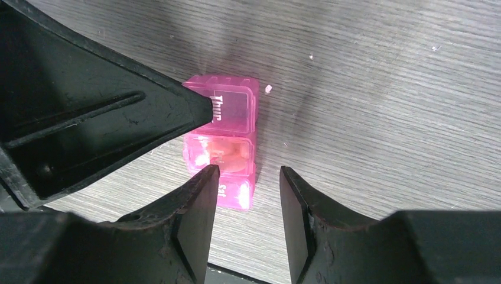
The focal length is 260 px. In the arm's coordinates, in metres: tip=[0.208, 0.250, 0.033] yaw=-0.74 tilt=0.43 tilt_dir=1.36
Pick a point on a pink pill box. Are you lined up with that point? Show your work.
Pink pill box: pixel (220, 143)
Going straight down, the gripper lands at: (246, 171)
Gap right in the image ≈ -0.016 m
Gap up in the image ≈ 0.017 m
Image right, in the arm's axes = (cos(yaw), sin(yaw)) = (cos(-0.74), sin(-0.74)) = (0.738, -0.674)
Image up, in the arm's axes = (-sin(yaw), cos(yaw)) = (0.674, 0.738)
Move = gap right · image right + gap up · image up = -0.016 · (0.738, -0.674) + 0.017 · (0.674, 0.738) = (0.000, 0.023) m
Goal = tip + move = (0.208, 0.250) + (0.000, 0.023) = (0.208, 0.273) m
Length of the move = √(0.000² + 0.023²) = 0.023 m
Lined up (within 0.02 m)? 0.023 ≥ 0.02, so no
